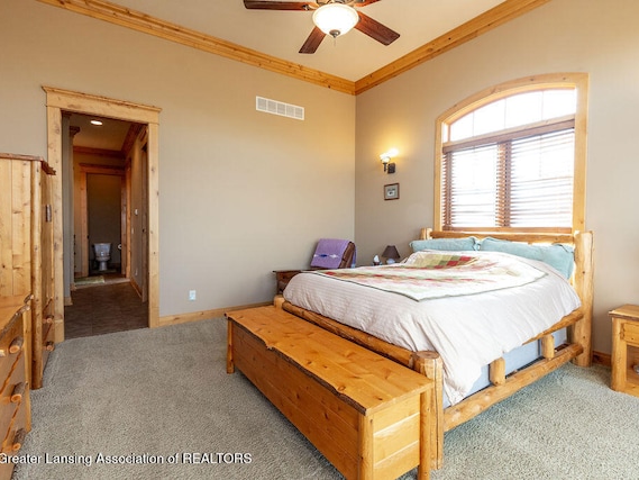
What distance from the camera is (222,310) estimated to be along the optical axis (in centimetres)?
402

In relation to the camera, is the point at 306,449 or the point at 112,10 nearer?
the point at 306,449

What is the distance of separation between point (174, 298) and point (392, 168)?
3219mm

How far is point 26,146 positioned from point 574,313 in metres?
4.89

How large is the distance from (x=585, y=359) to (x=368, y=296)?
2074 millimetres

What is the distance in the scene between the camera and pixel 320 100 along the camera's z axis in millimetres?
4758

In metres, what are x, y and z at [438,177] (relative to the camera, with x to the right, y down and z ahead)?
(1.43, -0.75, 3.87)

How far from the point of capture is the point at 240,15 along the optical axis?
3339mm

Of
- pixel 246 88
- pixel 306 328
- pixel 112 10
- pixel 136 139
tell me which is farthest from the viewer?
pixel 136 139

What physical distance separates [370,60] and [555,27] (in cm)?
206

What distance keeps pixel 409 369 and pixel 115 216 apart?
8.94m

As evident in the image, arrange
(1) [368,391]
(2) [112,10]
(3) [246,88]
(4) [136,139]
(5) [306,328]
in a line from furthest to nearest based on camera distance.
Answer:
(4) [136,139]
(3) [246,88]
(2) [112,10]
(5) [306,328]
(1) [368,391]

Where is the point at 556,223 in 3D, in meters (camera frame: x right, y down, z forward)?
(2.15, -0.15, 2.93)

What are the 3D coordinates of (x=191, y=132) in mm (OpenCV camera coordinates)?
(-1485, -1250, 3742)

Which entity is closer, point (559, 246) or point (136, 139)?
point (559, 246)

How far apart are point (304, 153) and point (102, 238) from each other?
21.0 ft

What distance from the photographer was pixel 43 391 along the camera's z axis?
2.15 metres

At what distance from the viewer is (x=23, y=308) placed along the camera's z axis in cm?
148

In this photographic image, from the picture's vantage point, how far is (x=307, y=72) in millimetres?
4535

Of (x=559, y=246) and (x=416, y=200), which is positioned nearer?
(x=559, y=246)

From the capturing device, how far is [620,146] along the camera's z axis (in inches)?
99.6

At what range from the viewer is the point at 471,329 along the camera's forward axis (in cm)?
158

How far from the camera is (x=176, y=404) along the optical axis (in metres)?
2.03
